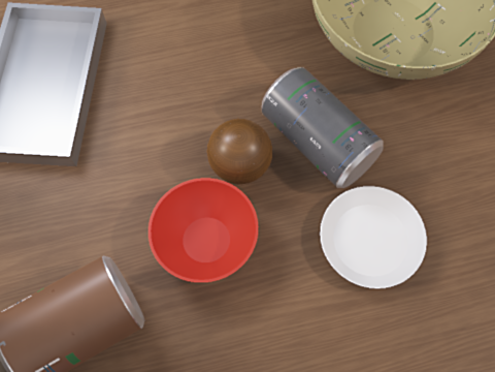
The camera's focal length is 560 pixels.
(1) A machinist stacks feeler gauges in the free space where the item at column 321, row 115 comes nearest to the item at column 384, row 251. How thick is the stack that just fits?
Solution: 0.2 in
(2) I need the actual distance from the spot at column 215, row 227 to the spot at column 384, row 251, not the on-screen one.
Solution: 6.8 in
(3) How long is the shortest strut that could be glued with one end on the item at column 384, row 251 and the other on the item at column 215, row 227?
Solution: 2.6 in
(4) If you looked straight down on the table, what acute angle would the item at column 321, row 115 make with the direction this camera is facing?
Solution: 39°
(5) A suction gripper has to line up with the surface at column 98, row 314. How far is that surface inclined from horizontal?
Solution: 28°
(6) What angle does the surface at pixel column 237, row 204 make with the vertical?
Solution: 33°
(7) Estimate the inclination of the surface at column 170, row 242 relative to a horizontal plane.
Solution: 49°
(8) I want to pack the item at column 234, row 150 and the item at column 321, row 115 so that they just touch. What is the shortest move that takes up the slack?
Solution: 0.6 in
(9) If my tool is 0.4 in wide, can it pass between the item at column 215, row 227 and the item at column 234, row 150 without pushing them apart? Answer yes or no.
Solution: no
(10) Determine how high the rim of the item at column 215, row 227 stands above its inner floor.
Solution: 1.4 in
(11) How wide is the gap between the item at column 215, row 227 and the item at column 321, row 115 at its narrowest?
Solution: 3.1 in
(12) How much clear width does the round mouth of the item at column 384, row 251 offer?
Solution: 4.1 in
